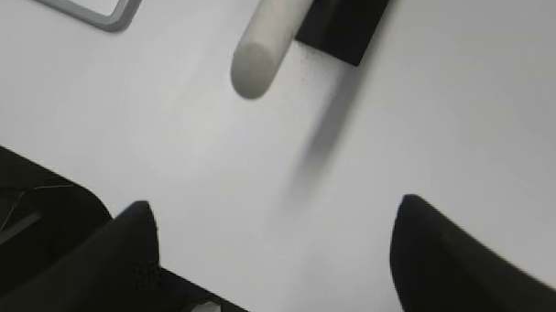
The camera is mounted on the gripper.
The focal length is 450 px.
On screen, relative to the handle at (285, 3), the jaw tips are lower.
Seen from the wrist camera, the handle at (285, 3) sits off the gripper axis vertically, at 5.0 centimetres up.
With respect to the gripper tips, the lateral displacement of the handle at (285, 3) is 0.5 centimetres to the right.
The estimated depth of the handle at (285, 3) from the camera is 17.5 centimetres.
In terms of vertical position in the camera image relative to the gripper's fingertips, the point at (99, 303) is further down.
